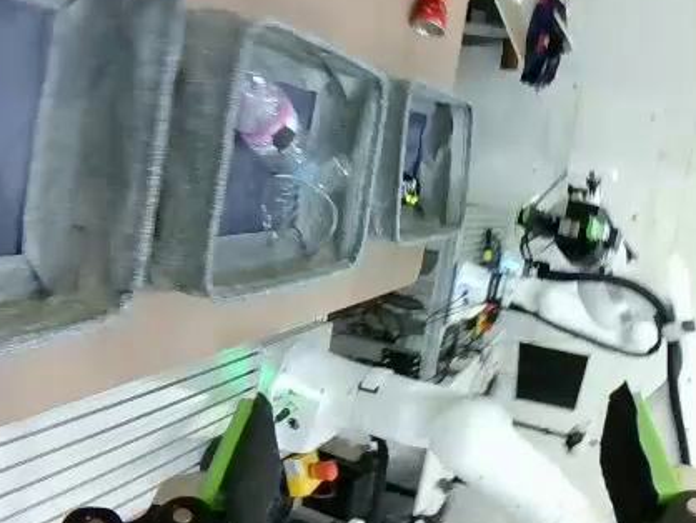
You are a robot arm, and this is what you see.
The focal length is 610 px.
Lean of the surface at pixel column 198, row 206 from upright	1 degree
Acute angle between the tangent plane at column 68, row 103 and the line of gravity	68 degrees
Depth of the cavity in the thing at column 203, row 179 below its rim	7.8 centimetres
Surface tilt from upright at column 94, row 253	2 degrees
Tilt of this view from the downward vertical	66 degrees
